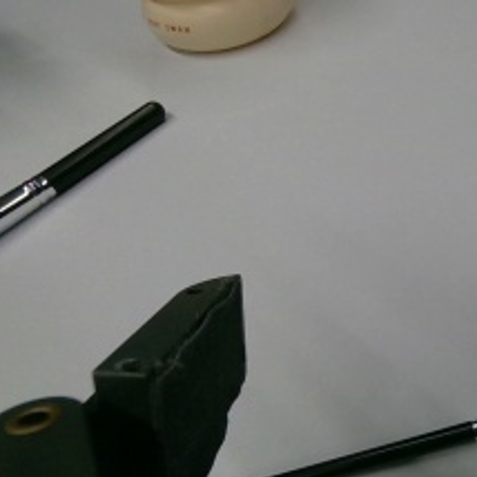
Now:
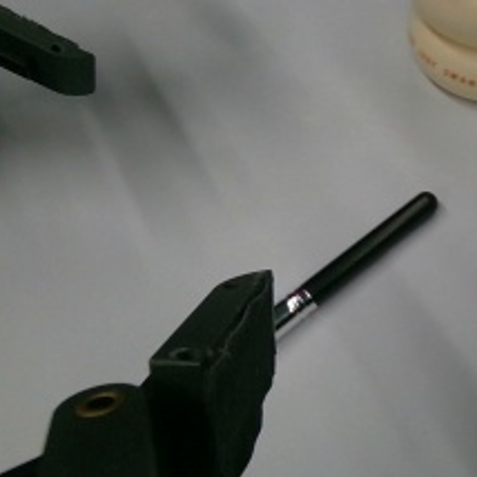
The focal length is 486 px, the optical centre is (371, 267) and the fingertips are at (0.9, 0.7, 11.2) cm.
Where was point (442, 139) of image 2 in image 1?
[175, 79]
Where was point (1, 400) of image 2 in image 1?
out of view
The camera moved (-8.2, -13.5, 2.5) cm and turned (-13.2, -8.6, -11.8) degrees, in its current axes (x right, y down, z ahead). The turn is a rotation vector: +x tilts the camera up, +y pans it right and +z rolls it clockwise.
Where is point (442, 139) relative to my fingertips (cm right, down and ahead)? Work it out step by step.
Same point in image 1: (175, 79)
Lens distortion: small
Without the rotation = (175, 79) rotated by (13.2, 8.6, 11.8) degrees = (293, -86)
Disparity in y = -86 - 139 = -225 px
Pixels from centre = -86 - 267 = -353 px
Depth = (focal length * move down - pixels from centre * move ahead) / disparity = (486 * (-13.5) - (-353) * 2.5) / (-225) = (-6561 - (-882.5)) / (-225) = -5678.5 / (-225) = 25.2 cm
Right of the camera = (x - centre x) * depth / focal length = (442 - 371) * 25.2 / 486 = 3.7 cm
Down from the camera = (y - centre y) * depth / focal length = (139 - 267) * 25.2 / 486 = -6.6 cm
From the fingertips = (right, down, depth) - fingertips = (3.7, -6.6, 25.2) - (0.9, 0.7, 11.2) = (2.8, -7.3, 14.0) cm
Would closing now pinch that exact spot? no
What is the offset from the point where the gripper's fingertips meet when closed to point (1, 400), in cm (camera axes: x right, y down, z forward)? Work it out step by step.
Same point in image 1: out of view, so can't triangulate
Depth ~ 21.9 cm
Right of the camera ~ -16.9 cm
Down from the camera ~ 6.1 cm
From the fingertips = (right, down, depth) - fingertips = (-16.9, 6.1, 21.9) - (0.9, 0.7, 11.2) = (-17.8, 5.4, 10.7) cm
Would closing now pinch that exact spot? no
